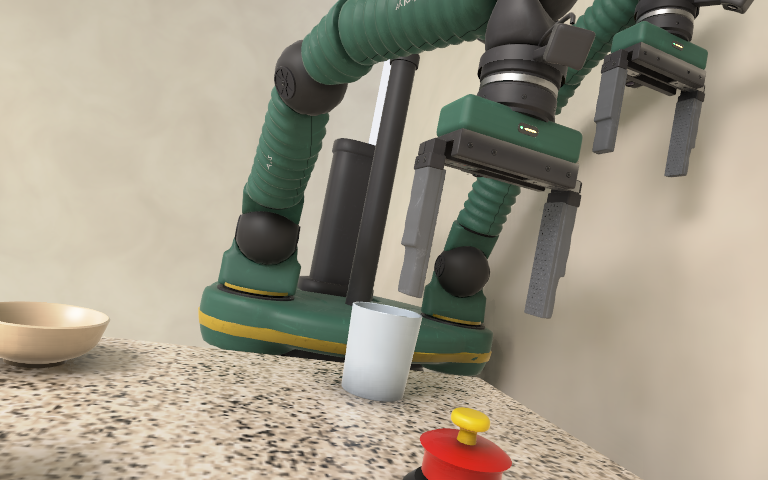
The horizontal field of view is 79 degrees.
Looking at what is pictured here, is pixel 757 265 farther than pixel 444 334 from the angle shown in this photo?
No

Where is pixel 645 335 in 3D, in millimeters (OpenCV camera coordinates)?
(377, 138, 671)

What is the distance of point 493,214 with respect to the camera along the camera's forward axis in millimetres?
866

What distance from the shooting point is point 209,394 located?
452mm

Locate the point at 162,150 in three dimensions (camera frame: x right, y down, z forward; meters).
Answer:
(-1.187, -0.480, 2.494)

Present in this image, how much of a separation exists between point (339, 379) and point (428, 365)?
1.070ft

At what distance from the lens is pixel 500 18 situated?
35.9 cm

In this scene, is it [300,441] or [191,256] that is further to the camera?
[191,256]

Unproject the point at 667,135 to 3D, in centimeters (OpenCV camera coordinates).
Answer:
(42.7, -15.7, 70.1)

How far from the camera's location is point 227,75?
8.475 ft

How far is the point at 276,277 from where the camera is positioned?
80.8cm

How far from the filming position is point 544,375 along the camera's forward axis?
0.85 m

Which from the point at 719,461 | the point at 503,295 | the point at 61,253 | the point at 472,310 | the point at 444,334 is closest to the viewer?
the point at 719,461

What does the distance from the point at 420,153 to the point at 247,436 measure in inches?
10.48

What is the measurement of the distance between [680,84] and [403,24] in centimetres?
37.2

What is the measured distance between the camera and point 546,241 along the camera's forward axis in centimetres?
39.6

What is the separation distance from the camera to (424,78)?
1793 millimetres

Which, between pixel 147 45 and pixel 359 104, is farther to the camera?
pixel 359 104

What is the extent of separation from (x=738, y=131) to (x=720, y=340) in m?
0.27

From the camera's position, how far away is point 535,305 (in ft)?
1.29

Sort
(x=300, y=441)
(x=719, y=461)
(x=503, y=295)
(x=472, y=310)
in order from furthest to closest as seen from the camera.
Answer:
(x=503, y=295), (x=472, y=310), (x=719, y=461), (x=300, y=441)

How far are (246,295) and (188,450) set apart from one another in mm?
425

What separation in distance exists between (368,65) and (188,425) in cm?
41.3
